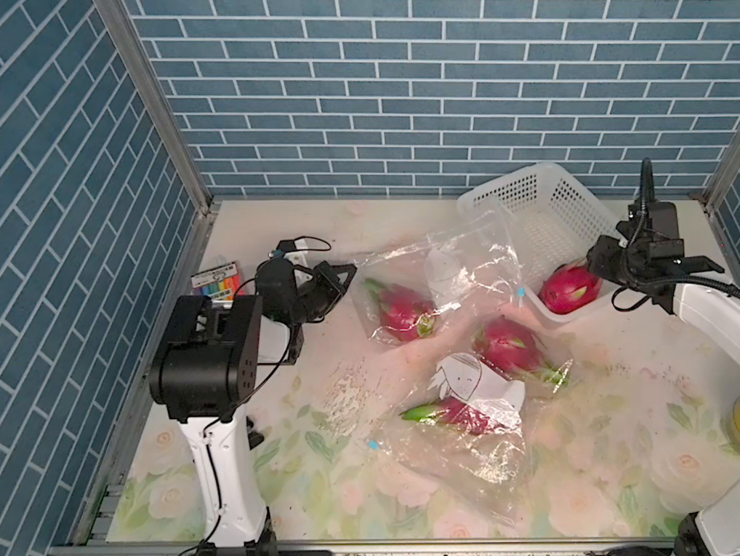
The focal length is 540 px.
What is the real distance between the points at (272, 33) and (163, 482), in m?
0.769
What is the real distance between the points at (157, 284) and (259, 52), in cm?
50.4
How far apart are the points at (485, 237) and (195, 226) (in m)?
0.688
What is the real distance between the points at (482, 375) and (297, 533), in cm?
36.0
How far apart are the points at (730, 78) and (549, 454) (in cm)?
78.5
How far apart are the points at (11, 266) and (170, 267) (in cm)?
43.2
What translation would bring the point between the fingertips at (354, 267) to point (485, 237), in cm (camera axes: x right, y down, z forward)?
25.1, -5.7, 0.8
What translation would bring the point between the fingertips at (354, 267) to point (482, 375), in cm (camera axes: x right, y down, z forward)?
23.2, 16.7, -16.0
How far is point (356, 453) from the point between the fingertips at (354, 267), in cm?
33.5
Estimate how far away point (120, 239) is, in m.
0.943
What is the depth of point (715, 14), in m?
0.936
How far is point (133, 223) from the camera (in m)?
0.995
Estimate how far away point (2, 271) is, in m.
0.688
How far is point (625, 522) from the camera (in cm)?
80.7
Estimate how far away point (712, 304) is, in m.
0.603
